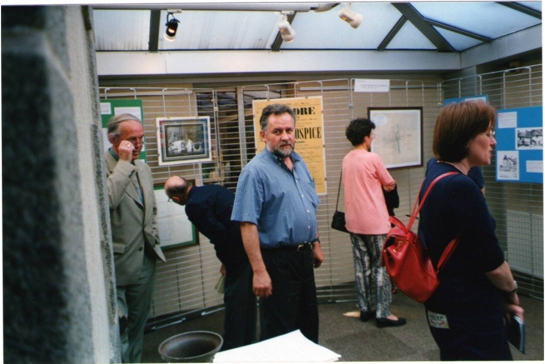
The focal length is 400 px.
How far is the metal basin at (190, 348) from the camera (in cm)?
240.4
